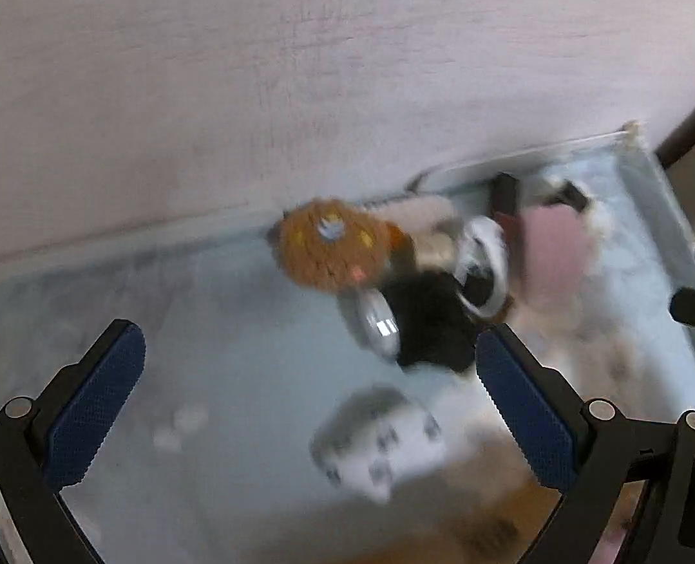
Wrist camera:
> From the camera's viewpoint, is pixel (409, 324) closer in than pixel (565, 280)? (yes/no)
Yes.
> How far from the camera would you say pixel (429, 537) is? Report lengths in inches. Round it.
11 inches.
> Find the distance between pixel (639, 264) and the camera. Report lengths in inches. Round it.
14 inches.
